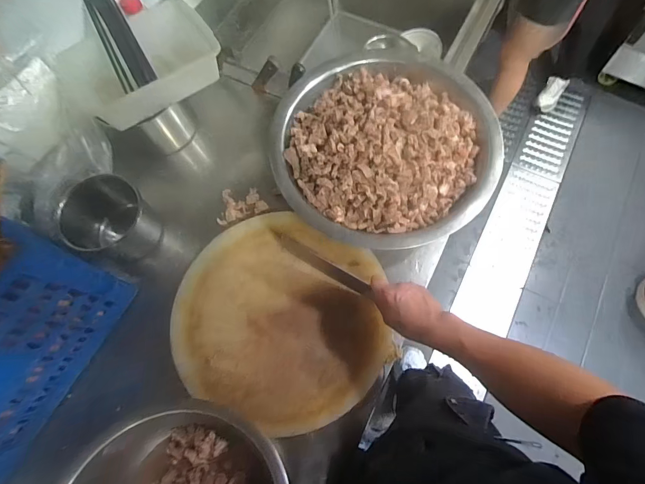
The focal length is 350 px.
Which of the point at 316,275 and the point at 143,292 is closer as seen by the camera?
the point at 316,275

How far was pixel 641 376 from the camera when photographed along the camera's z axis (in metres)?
1.19

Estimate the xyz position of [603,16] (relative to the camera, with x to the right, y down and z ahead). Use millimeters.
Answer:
(1187, -951, 1441)

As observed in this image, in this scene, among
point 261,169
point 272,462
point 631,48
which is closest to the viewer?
point 272,462

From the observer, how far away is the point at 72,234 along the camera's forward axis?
708mm

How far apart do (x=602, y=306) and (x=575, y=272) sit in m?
0.16

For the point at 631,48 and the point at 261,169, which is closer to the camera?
the point at 261,169

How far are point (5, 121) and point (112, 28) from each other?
0.26 meters

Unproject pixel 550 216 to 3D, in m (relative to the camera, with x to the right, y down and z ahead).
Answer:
(1.011, -0.109, 1.489)

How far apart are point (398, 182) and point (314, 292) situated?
0.26m

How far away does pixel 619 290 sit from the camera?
51.96 inches

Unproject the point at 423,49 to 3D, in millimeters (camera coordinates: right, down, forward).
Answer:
(321, -601, 1107)

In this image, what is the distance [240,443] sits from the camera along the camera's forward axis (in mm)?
611

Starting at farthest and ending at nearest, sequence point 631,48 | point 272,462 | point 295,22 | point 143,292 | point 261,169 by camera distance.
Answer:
point 631,48
point 295,22
point 261,169
point 143,292
point 272,462

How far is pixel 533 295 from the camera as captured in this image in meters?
1.38

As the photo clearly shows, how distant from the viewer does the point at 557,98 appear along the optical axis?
1.61 m

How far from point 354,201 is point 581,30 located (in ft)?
5.17

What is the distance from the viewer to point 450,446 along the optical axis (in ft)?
1.33

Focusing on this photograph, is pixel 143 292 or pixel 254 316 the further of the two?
pixel 143 292

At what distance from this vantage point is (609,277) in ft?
4.41

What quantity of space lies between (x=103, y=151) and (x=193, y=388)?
50.2cm

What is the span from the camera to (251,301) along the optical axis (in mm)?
687

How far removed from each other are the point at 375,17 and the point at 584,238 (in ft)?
4.08
